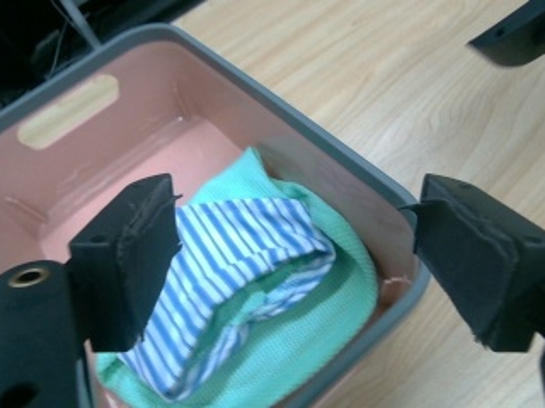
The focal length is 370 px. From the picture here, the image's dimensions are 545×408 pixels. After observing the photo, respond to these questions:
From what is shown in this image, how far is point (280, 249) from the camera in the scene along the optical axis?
21.4 cm

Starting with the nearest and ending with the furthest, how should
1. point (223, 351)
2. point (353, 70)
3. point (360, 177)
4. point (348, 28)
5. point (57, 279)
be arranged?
point (57, 279), point (360, 177), point (223, 351), point (353, 70), point (348, 28)

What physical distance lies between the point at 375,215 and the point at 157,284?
122 mm

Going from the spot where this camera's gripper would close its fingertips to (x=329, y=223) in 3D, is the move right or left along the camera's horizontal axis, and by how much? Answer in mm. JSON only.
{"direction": "right", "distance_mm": 24}

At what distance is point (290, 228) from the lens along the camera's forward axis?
0.752ft

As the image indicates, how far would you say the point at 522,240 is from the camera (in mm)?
67

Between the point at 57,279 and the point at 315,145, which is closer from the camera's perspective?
the point at 57,279

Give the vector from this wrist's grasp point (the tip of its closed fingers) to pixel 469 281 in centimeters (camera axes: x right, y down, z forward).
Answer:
(3.4, 1.5, -3.1)

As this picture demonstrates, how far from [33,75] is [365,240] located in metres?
1.637

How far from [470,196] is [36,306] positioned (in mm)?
93

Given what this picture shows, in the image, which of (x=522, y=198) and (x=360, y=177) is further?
(x=522, y=198)

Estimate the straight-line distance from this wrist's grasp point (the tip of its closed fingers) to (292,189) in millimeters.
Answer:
129

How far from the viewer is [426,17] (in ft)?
1.141

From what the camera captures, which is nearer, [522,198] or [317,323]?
[317,323]

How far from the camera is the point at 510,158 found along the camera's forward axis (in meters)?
0.253

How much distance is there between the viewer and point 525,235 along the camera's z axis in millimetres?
69

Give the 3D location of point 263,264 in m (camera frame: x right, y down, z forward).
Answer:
(-0.005, 0.035, 0.211)

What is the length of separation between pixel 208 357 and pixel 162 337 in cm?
2.7

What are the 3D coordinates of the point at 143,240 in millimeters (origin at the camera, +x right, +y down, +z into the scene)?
(-29, 8, 82)

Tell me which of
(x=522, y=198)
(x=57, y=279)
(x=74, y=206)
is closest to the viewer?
(x=57, y=279)

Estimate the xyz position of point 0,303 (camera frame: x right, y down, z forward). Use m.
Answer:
(-0.046, 0.017, 0.062)

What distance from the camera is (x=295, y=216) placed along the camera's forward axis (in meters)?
0.228

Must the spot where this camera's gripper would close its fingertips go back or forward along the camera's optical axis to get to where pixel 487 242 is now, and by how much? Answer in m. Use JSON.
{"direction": "back", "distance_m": 0.038}

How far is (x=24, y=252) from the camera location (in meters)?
0.266

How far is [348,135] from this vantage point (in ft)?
0.966

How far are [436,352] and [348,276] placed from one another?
0.062 m

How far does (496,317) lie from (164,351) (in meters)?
0.168
